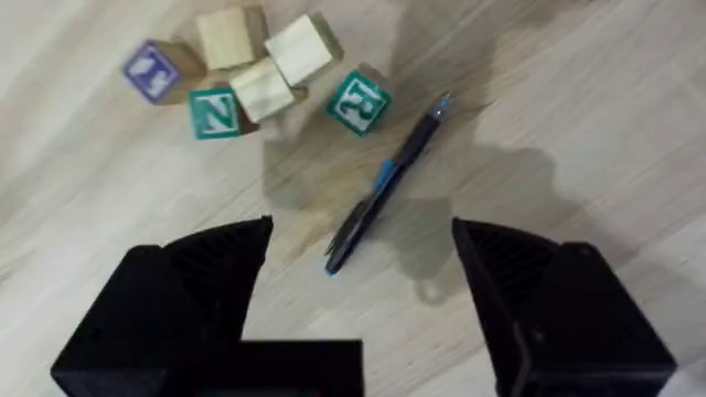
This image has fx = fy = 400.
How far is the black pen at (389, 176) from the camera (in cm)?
26.5
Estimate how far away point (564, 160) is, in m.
0.253
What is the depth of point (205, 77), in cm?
27.1
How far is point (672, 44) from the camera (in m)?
0.230
